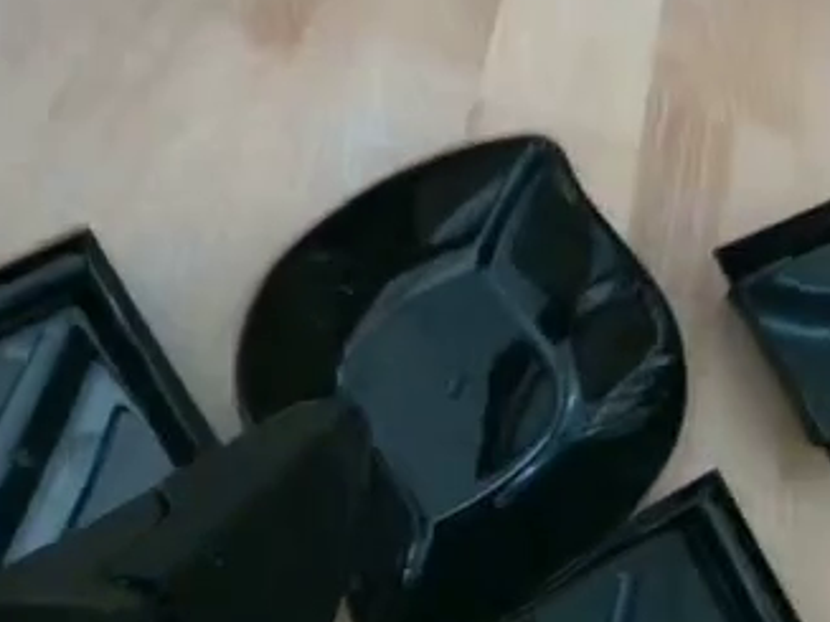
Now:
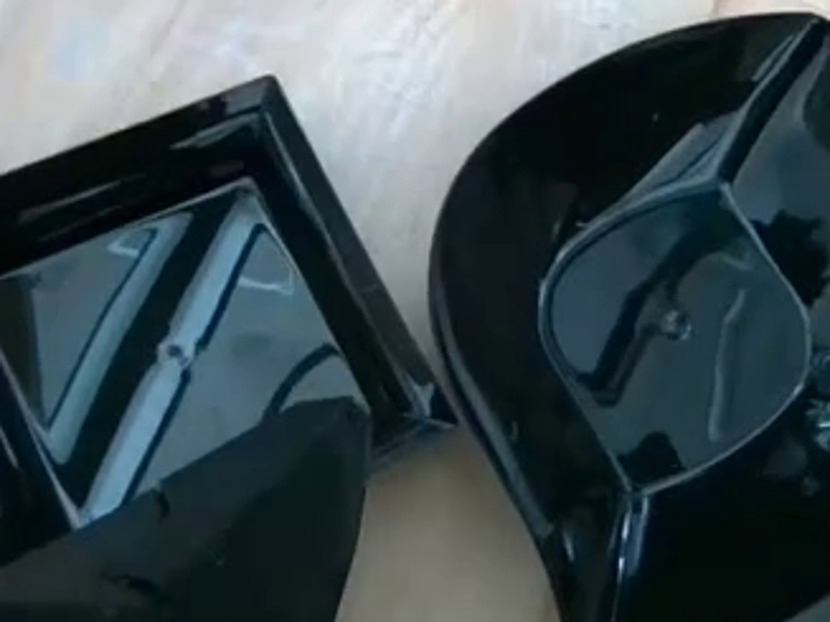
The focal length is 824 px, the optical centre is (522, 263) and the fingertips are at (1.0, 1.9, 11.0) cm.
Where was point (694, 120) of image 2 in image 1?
[448, 230]
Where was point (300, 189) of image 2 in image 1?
[120, 316]
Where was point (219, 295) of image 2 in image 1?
[61, 412]
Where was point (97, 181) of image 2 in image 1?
out of view
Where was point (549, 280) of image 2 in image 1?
[344, 366]
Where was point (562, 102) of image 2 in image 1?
[340, 225]
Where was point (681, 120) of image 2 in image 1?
[438, 231]
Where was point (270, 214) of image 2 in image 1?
[98, 336]
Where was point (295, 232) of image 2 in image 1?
[119, 352]
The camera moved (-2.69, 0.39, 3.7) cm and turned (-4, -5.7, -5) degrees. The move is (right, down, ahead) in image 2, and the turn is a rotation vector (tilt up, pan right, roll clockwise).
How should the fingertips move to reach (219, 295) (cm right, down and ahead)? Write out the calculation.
Same point in image 1: (61, 412)
Lens distortion: too large to triangulate
Depth by eye: about 11.9 cm
Right of the camera = (x - centre x) * depth / focal length = (219 - 522) * 11.9 / 824 = -4.4 cm
Down from the camera = (y - centre y) * depth / focal length = (295 - 263) * 11.9 / 824 = 0.5 cm
From the fingertips = (right, down, depth) - fingertips = (-4.4, 0.5, 11.9) - (1.0, 1.9, 11.0) = (-5.4, -1.4, 0.9) cm
Between the fingers? no
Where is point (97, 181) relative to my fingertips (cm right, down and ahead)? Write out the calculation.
Same point in image 1: out of view, so can't triangulate
Depth by eye: about 11.5 cm
Right of the camera = (x - centre x) * depth / focal length = (97 - 522) * 11.5 / 824 = -5.9 cm
Down from the camera = (y - centre y) * depth / focal length = (181 - 263) * 11.5 / 824 = -1.1 cm
From the fingertips = (right, down, depth) - fingertips = (-5.9, -1.1, 11.5) - (1.0, 1.9, 11.0) = (-6.9, -3.0, 0.5) cm
Between the fingers? no
